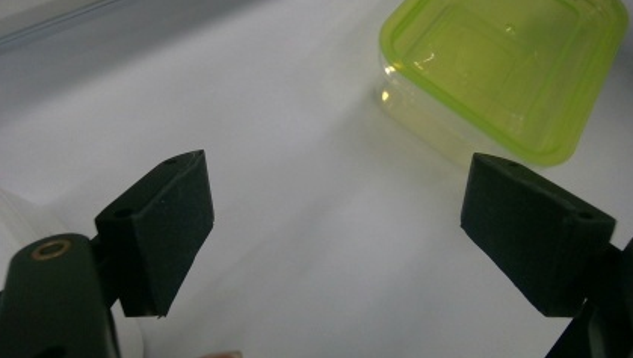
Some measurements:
<question>What's nearer the camera in this picture, the box at column 508, row 68 or the spot at pixel column 46, row 17?</question>
<answer>spot at pixel column 46, row 17</answer>
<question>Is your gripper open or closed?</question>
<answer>The gripper is open, with its two fingers spread wide apart.</answer>
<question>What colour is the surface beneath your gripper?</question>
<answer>White, looking slightly grey</answer>
<question>Give me the depth of the spot at pixel column 594, row 275. Use metres.</question>
<answer>0.069</answer>
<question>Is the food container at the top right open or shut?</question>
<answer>The container is shut with its lid on.</answer>
